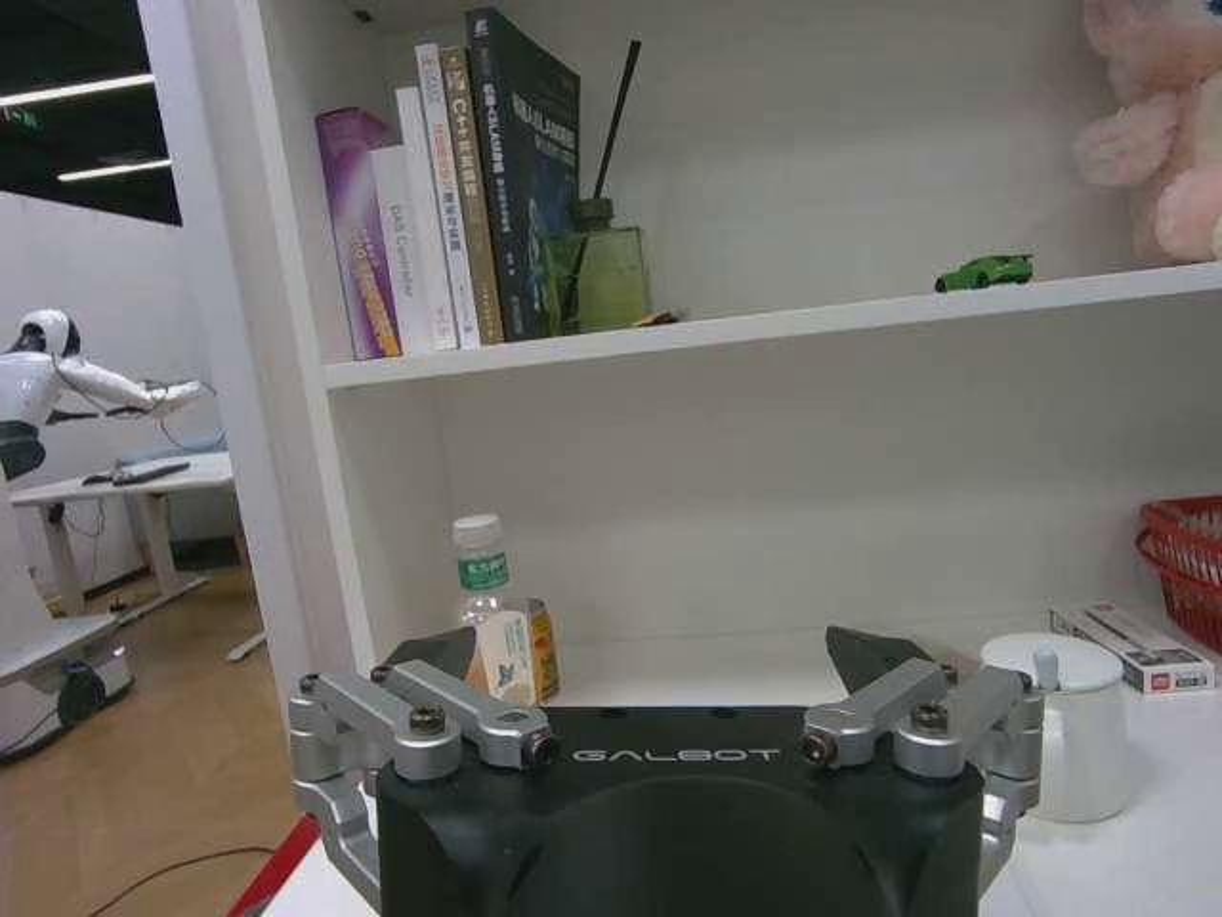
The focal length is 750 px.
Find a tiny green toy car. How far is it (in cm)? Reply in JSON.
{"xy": [984, 272], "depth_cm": 57.1}
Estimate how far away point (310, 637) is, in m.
0.91
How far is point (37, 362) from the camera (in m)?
2.60
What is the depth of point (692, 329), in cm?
55.3
